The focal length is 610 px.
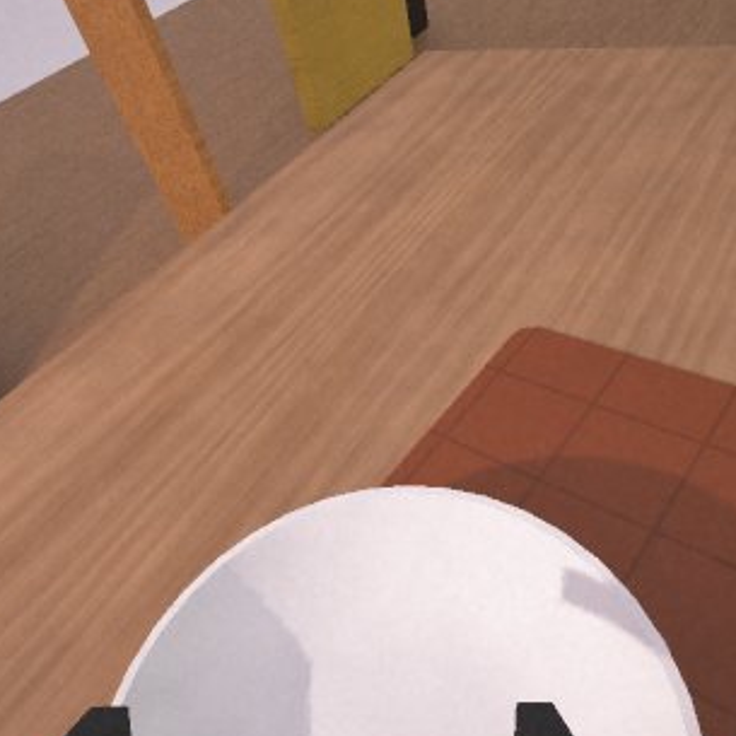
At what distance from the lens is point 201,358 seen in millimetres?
328

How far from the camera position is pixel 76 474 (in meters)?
0.284

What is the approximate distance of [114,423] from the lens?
305 mm

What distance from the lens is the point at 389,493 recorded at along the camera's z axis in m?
0.191

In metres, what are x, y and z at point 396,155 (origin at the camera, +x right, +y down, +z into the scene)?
(0.021, -0.146, 0.453)

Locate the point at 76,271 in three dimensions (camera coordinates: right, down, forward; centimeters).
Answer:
(-104.1, -32.3, 226.7)

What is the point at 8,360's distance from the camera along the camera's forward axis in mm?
1931

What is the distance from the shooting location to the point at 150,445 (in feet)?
0.941

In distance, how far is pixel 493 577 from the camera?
18.0cm

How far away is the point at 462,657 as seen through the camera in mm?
175

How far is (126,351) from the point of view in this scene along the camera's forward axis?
1.145 feet
